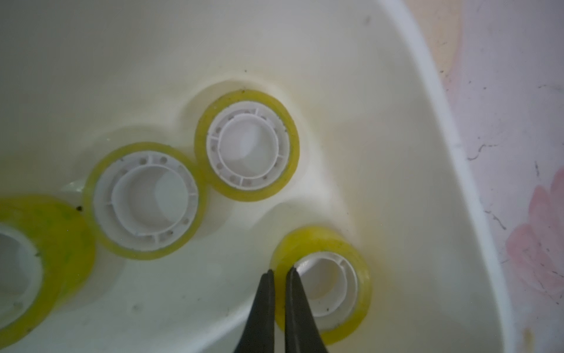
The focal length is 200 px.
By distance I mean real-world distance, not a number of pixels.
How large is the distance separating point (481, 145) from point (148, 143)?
212 millimetres

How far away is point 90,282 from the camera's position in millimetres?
83

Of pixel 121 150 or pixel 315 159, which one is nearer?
pixel 121 150

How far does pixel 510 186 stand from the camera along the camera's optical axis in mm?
153

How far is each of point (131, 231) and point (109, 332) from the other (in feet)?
0.14

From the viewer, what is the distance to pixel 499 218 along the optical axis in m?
0.15

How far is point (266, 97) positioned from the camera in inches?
3.83

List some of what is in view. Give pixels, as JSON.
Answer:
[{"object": "box", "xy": [442, 152]}]

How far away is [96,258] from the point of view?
0.275 feet

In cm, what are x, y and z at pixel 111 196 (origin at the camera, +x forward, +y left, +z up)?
(8.3, 7.0, -1.0)

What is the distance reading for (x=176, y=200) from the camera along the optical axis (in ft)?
0.30

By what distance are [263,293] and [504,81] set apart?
8.57 inches

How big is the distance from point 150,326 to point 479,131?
9.04 inches

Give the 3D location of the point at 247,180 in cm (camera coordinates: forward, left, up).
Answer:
(9.5, 1.5, -0.4)

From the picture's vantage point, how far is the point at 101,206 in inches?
3.23

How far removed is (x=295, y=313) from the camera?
68mm
